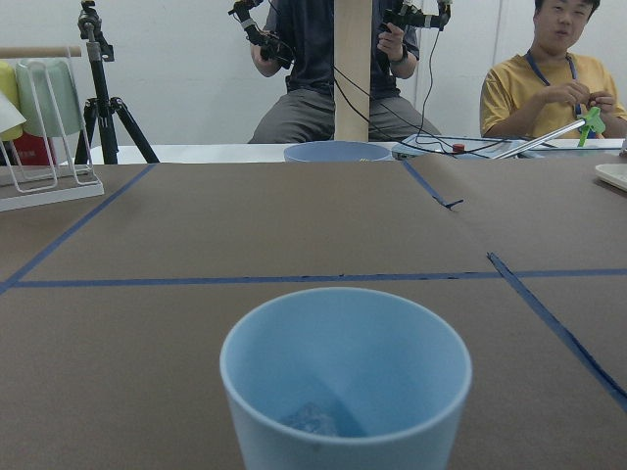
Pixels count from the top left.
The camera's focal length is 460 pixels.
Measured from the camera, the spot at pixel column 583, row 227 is 46 cm away.
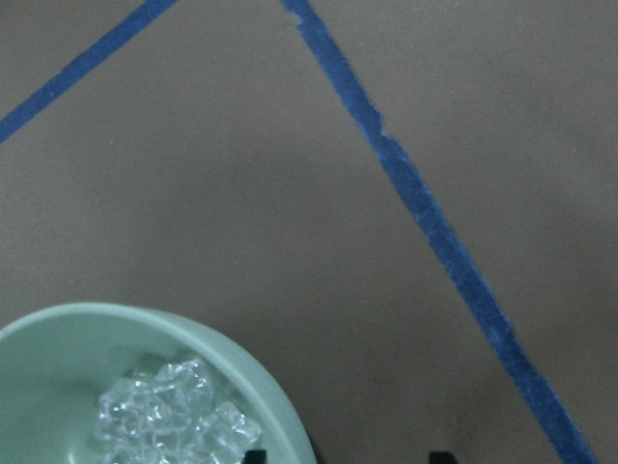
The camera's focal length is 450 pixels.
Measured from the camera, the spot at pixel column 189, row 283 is 18 cm away.
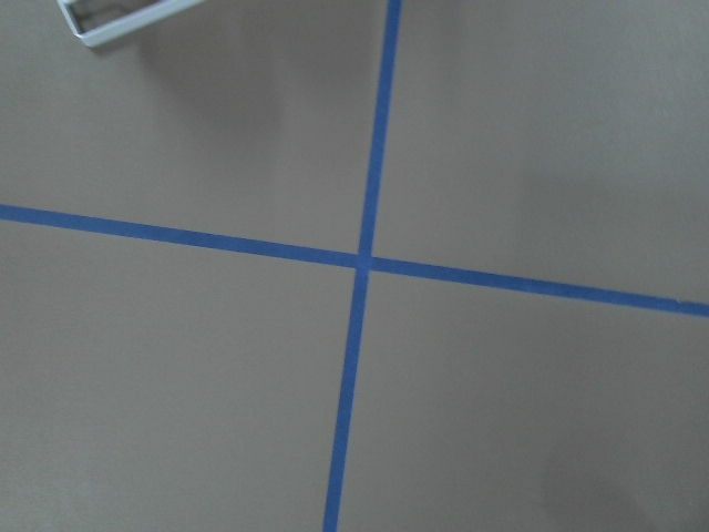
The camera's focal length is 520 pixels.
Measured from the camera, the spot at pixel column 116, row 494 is 36 cm away.
